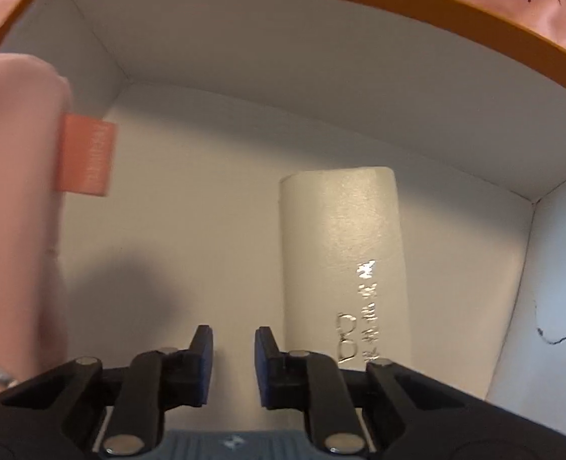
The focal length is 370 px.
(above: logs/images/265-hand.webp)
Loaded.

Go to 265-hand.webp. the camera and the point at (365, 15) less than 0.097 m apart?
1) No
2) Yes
1
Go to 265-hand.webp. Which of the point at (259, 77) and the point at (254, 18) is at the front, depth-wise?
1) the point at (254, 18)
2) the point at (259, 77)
1
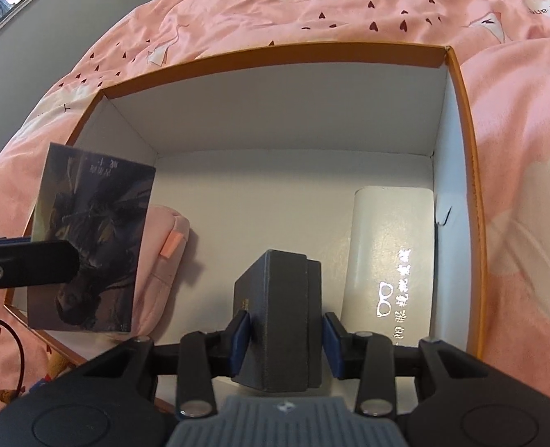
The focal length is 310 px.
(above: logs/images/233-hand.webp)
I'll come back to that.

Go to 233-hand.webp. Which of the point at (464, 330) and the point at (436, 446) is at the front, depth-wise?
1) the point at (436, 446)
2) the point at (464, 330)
1
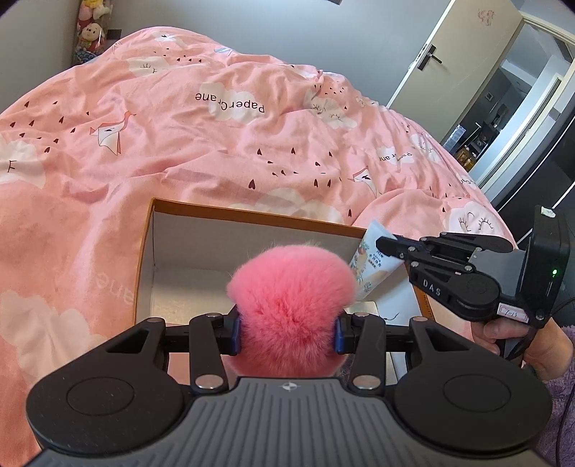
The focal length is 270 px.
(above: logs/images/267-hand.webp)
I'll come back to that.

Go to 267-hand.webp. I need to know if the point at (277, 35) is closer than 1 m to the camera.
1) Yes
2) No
2
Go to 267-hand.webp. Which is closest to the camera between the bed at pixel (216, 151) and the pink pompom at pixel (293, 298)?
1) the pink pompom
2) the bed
1
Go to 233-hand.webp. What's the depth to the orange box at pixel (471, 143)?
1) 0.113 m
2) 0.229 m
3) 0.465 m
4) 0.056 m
1
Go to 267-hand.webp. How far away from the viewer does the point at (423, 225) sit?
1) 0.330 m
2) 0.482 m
2
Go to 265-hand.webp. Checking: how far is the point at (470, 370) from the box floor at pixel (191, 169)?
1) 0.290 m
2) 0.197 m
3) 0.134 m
2
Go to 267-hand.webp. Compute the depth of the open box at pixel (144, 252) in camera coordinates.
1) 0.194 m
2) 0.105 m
1
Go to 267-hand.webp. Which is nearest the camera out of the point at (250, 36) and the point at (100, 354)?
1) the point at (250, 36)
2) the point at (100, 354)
2
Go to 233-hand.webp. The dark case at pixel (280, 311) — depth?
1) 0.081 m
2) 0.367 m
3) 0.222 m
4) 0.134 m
4
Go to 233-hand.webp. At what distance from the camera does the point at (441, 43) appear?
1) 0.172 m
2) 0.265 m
2
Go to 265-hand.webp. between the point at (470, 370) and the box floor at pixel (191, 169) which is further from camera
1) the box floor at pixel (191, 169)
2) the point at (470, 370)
1
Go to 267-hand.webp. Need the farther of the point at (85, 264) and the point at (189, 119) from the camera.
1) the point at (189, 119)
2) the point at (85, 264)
1
